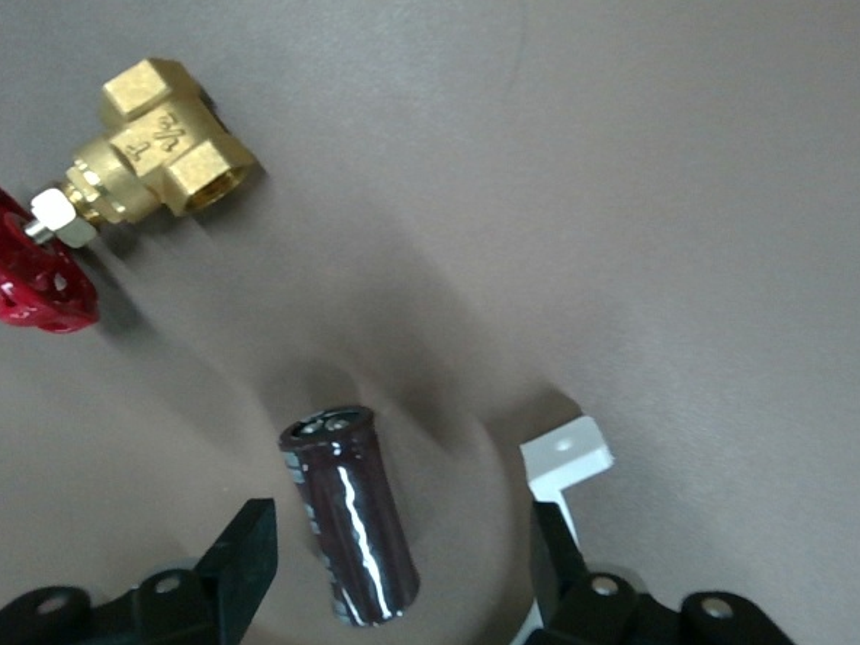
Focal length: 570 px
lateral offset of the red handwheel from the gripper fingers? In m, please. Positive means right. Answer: -0.092
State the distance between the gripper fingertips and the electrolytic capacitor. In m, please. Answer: 0.018
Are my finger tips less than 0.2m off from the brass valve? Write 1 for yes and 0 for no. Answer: 1
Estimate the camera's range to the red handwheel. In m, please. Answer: 0.139
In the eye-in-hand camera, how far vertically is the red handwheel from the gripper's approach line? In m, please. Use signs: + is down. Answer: -0.080
